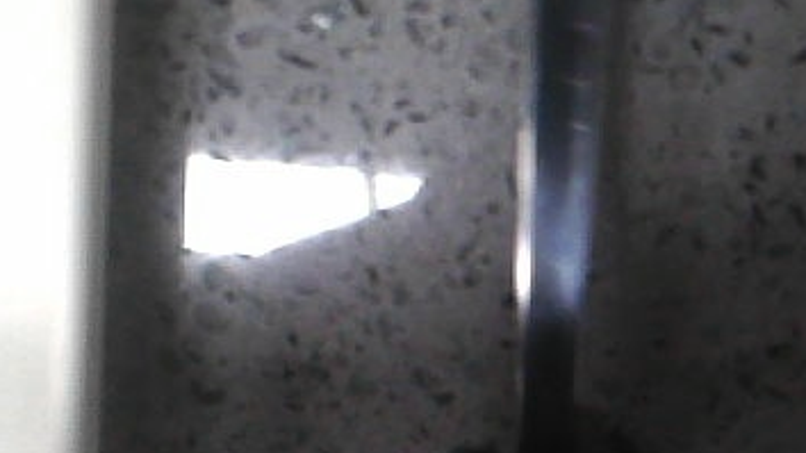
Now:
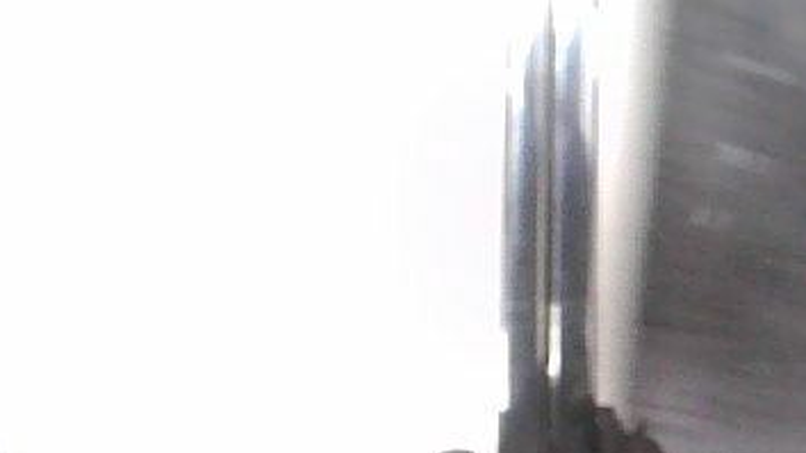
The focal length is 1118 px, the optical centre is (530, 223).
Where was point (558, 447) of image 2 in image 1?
moved
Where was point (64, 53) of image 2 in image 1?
out of view
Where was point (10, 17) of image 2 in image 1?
out of view
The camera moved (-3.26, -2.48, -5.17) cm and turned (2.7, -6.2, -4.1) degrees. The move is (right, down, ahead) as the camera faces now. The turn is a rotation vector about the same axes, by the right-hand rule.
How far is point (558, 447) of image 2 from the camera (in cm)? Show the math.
In image 1: it moved, so can't triangulate
Estimated depth ≈ 11.1 cm
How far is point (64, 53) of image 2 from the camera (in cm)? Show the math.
In image 1: out of view, so can't triangulate
Estimated depth ≈ 18.2 cm
